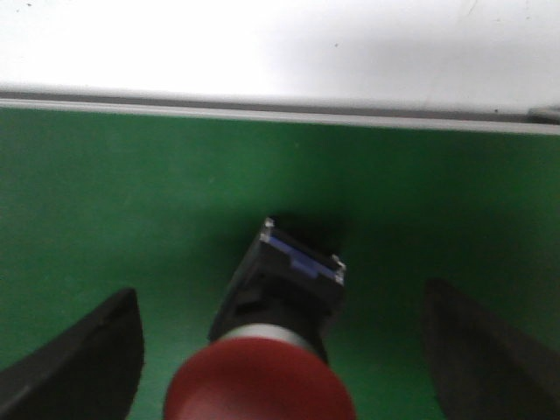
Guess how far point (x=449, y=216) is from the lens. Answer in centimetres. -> 14.4 centimetres
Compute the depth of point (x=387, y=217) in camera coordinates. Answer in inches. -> 5.7 inches
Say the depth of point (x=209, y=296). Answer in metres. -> 0.158 metres
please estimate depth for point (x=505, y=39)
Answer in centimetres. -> 19.0 centimetres
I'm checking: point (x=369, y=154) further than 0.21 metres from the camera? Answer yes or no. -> no
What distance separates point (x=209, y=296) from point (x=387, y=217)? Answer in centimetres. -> 7.0 centimetres
